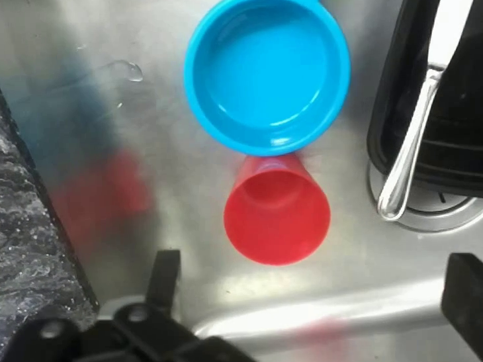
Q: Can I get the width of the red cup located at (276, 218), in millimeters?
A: 78mm.
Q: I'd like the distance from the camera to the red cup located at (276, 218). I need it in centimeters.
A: 40.1cm.
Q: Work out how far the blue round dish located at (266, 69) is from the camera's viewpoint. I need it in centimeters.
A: 37.4cm.
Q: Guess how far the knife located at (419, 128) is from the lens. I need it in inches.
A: 14.3in.
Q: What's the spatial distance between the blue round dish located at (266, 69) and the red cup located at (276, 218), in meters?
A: 0.119m.
